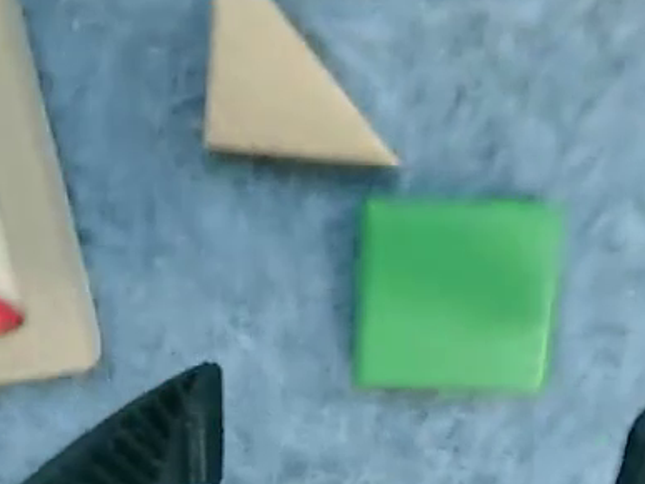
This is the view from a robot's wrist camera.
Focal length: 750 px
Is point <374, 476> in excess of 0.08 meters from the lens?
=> Yes.
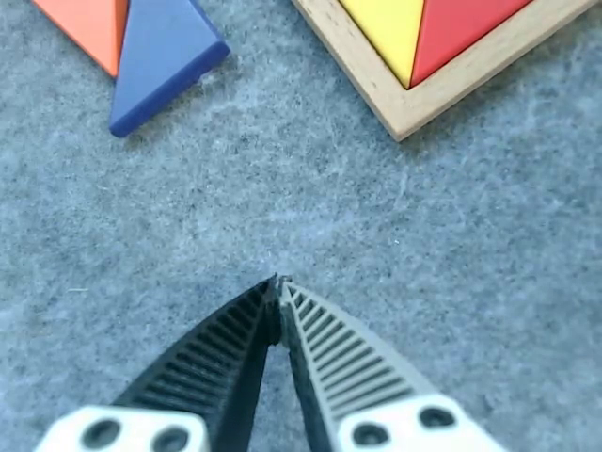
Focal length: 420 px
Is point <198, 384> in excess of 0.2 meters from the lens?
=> No.
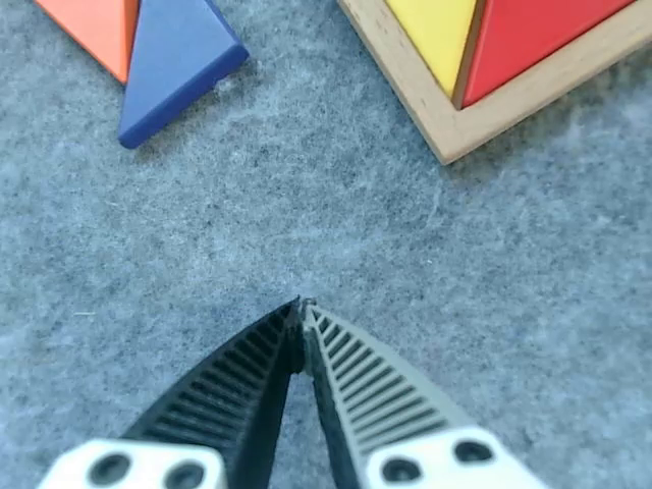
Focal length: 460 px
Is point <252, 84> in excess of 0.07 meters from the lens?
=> Yes.
